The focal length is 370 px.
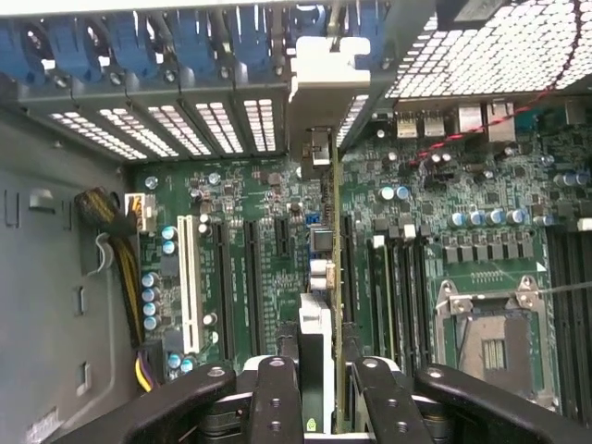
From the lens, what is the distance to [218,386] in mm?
94

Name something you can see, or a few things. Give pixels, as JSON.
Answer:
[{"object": "gpu", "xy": [336, 278]}]

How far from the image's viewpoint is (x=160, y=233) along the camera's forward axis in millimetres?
241

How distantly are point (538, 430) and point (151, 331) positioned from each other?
219 mm

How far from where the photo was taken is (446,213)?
248mm

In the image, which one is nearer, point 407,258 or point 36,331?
point 36,331

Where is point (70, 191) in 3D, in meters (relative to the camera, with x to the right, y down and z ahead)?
(-0.111, -0.018, 0.179)

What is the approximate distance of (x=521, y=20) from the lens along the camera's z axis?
141 millimetres

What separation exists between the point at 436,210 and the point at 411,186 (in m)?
0.024

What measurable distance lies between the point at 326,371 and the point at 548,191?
0.218 meters

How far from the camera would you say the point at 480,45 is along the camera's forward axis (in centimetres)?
15.9

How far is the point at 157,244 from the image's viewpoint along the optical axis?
0.241 meters

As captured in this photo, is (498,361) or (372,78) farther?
(498,361)

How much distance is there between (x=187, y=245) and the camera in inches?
9.10

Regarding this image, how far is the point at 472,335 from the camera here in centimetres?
24.2

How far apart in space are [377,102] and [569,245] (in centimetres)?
18.5

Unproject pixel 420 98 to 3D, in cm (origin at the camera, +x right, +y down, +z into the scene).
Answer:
(7.5, -7.6, 21.6)

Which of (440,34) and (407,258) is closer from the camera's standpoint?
(440,34)
